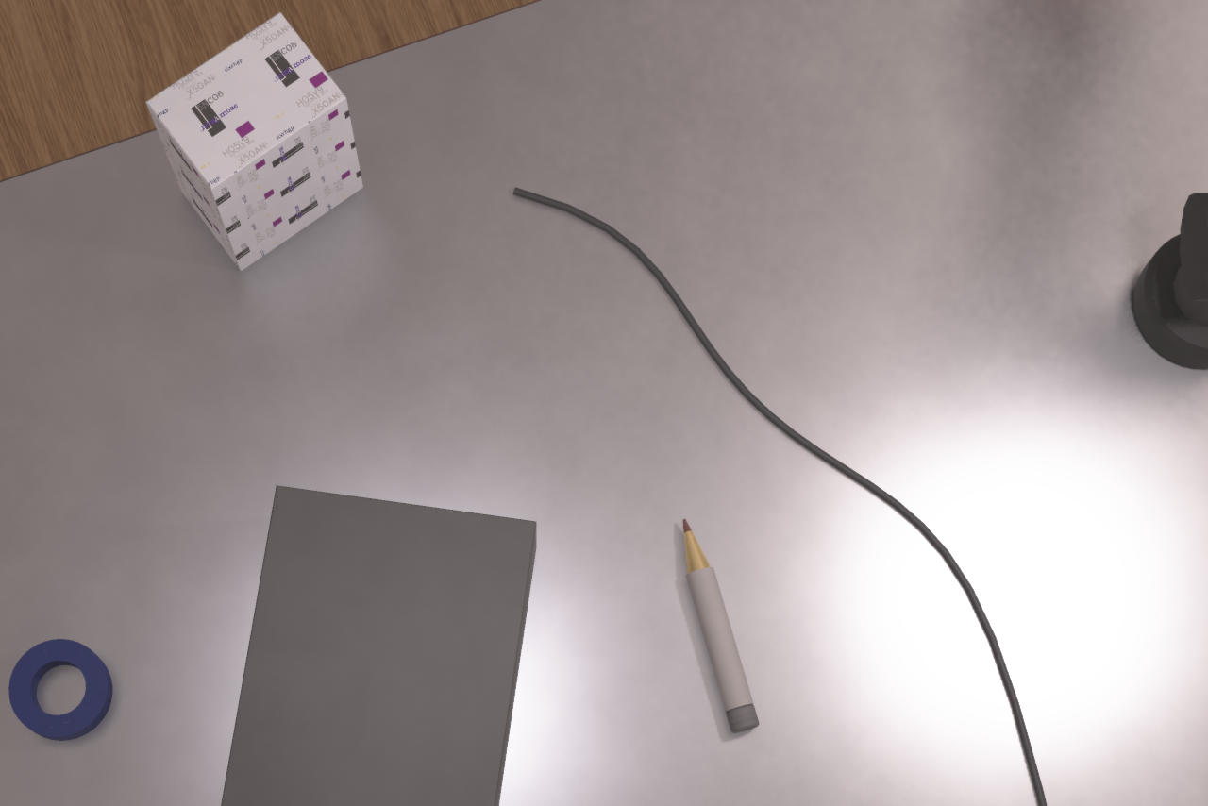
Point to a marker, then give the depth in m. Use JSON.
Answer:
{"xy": [718, 637], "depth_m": 1.495}

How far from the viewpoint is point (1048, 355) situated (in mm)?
1563

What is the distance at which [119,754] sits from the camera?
1484 millimetres

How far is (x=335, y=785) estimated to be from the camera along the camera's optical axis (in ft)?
4.598

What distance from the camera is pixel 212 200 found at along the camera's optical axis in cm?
144.4

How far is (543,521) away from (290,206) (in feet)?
0.799

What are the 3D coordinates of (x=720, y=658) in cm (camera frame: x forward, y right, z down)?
(149.2, 6.9, 15.1)

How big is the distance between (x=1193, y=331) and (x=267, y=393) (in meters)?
0.565

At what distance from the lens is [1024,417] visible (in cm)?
155.2

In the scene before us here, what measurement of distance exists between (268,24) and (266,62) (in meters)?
0.024

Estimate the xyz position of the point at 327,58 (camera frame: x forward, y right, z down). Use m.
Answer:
(2.473, -0.270, -0.337)

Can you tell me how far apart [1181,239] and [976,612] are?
253 millimetres

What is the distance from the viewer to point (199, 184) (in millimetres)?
1452

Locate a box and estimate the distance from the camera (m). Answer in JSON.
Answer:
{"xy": [259, 141], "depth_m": 1.421}

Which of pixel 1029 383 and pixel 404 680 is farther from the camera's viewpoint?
pixel 1029 383

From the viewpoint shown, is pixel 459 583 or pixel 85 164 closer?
pixel 459 583

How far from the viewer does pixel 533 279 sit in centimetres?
156.5

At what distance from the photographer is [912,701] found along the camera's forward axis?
4.941ft
